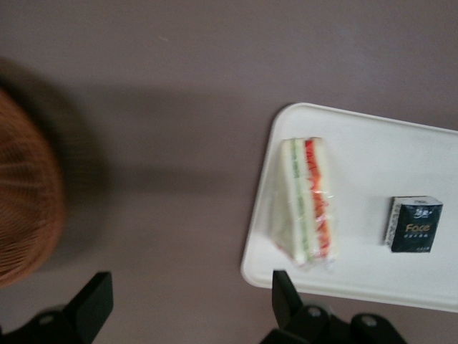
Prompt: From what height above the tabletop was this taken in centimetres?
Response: 34.5

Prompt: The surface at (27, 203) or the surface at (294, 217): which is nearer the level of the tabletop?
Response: surface at (27, 203)

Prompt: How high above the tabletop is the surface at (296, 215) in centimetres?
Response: 4.3

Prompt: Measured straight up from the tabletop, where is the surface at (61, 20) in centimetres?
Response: 0.0

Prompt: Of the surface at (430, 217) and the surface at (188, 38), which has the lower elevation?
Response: surface at (188, 38)

